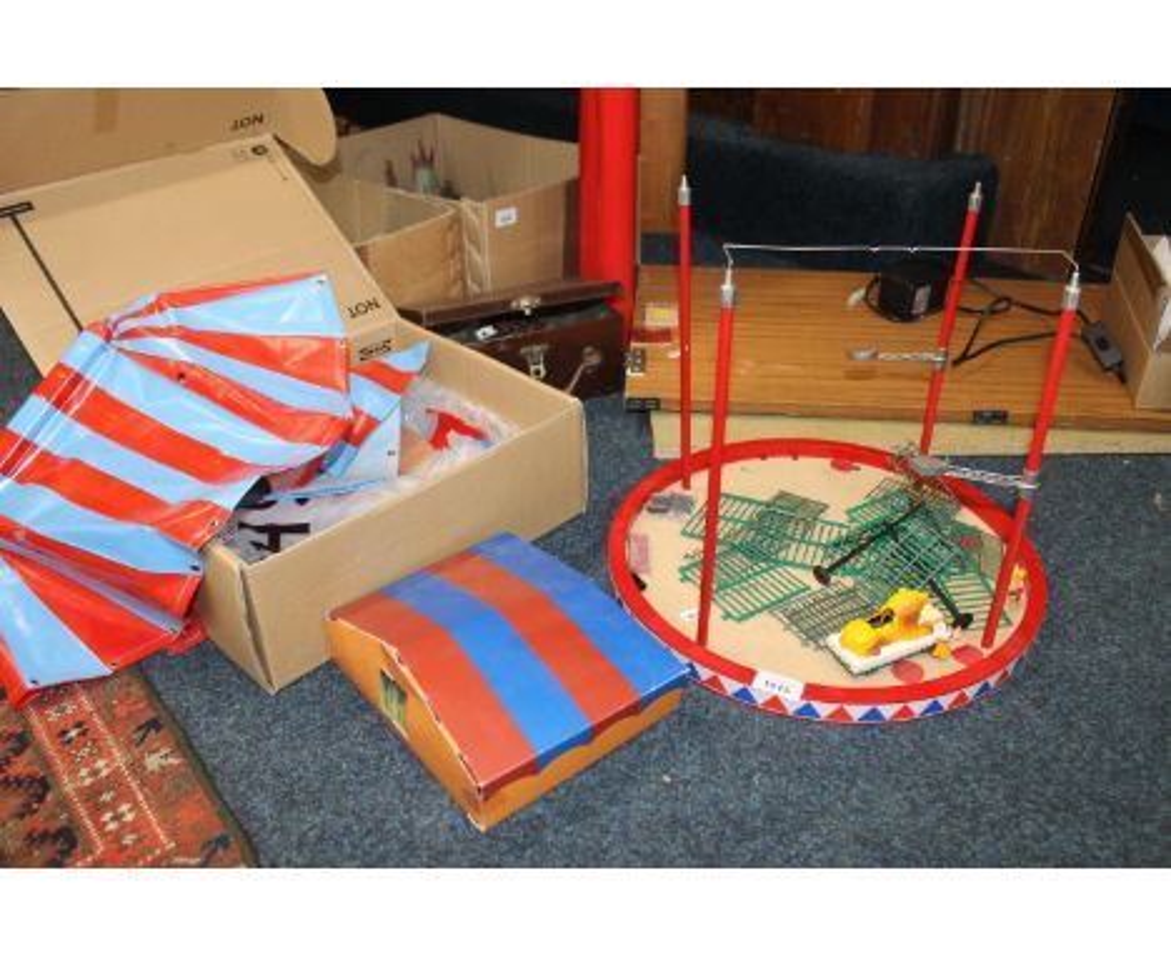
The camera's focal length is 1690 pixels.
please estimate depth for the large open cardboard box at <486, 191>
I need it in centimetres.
Roughly 319.6 centimetres.

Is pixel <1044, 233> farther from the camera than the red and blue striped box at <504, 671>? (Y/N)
Y

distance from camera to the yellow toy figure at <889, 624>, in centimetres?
Roughly 215.7 centimetres from the viewpoint.

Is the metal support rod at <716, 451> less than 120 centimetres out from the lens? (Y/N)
N

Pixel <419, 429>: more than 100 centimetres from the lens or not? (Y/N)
Y

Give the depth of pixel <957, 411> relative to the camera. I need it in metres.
Maybe 2.651 metres.

